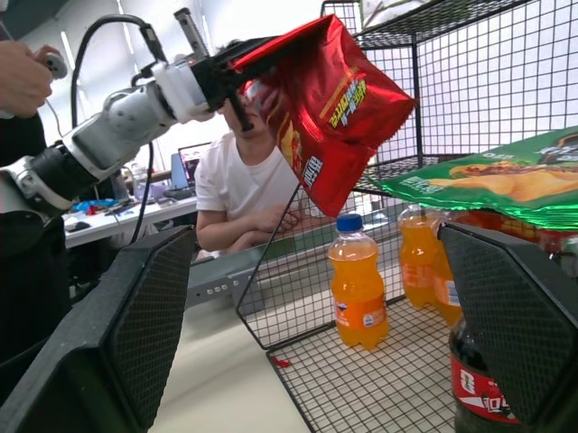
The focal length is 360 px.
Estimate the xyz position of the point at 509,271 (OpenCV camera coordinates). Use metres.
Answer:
(0.046, 0.011, 0.072)

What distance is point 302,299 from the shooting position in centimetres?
57.0

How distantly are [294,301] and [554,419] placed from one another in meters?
0.52

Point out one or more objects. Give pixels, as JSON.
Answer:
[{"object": "desk", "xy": [136, 211]}]

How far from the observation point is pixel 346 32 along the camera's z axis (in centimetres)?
27.4

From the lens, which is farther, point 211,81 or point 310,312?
point 310,312

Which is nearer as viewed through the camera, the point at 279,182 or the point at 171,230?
the point at 171,230

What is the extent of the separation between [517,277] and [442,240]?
0.03m

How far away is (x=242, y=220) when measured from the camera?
101.8 cm

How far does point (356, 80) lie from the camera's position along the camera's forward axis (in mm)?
263

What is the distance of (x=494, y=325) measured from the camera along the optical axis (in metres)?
0.08

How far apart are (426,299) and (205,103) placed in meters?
0.36

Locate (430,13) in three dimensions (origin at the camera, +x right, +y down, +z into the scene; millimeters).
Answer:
(129, -178, 314)

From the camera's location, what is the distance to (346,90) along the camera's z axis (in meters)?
0.27

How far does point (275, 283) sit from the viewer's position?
57.0cm

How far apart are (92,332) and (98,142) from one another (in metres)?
0.33

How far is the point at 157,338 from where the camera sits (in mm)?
72

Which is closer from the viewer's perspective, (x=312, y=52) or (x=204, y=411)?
(x=312, y=52)
